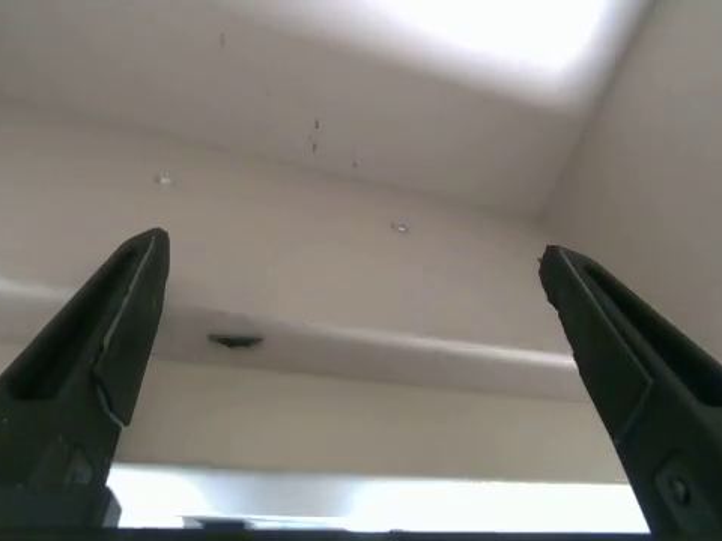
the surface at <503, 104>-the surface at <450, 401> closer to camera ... the surface at <450, 401>
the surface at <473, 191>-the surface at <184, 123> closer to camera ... the surface at <184, 123>
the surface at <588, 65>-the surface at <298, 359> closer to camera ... the surface at <298, 359>
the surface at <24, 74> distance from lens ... 204 mm
